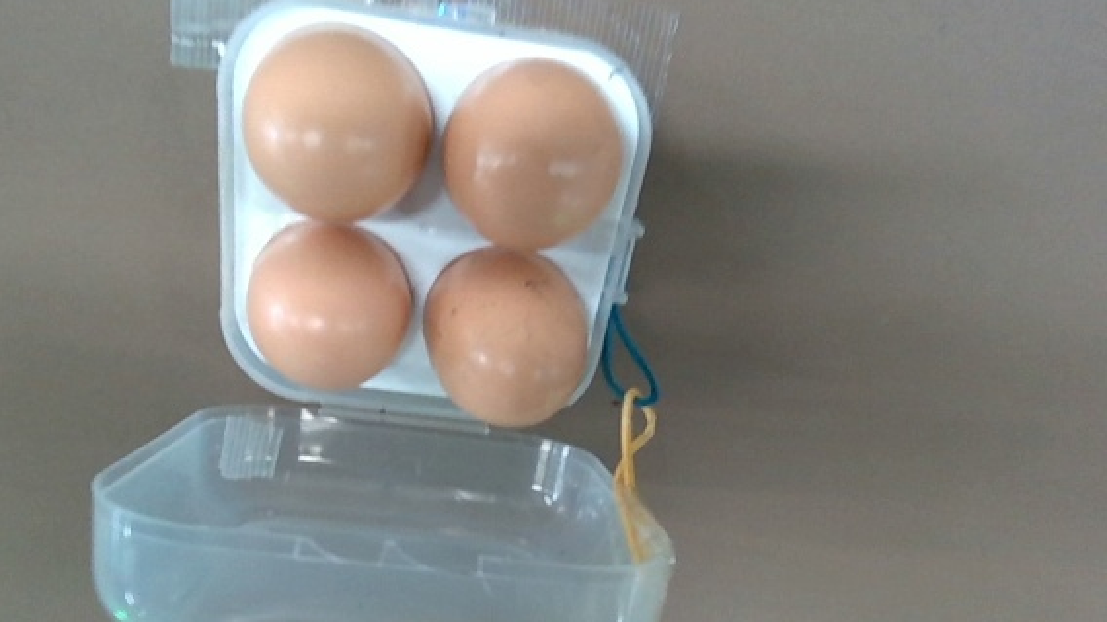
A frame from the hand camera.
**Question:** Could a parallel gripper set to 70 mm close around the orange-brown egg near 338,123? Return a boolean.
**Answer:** True

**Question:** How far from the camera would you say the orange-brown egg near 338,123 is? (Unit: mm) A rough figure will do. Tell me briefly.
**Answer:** 163 mm or so.

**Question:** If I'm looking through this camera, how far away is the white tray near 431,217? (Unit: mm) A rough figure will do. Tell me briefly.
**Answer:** The white tray near 431,217 sits about 192 mm away.

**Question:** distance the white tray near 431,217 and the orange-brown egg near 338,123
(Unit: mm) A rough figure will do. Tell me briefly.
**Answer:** approx 36 mm

